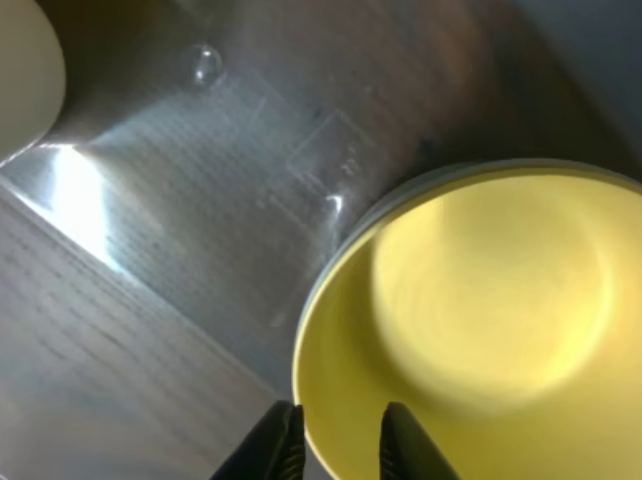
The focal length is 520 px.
fingertips → the yellow bowl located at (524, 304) (centimetres) ... 12.0
